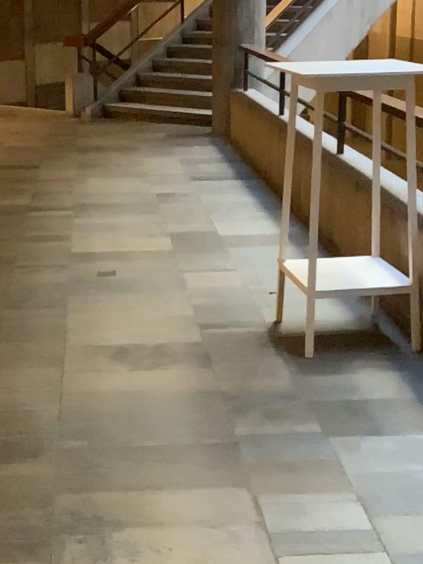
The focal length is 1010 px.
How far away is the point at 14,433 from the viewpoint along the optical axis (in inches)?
137

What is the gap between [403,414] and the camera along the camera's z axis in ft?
12.2

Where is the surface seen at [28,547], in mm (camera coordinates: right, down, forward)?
(-498, 715, 2834)

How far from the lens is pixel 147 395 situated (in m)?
3.82

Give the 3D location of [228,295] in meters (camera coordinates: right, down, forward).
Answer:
(0.08, 0.07, 4.92)

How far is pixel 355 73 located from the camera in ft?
13.1

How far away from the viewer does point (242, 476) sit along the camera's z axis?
10.6 ft

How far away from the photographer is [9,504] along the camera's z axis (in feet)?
9.99

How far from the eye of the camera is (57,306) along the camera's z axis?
4.74 metres

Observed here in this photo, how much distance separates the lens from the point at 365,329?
14.7ft

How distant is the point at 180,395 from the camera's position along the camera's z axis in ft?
12.5
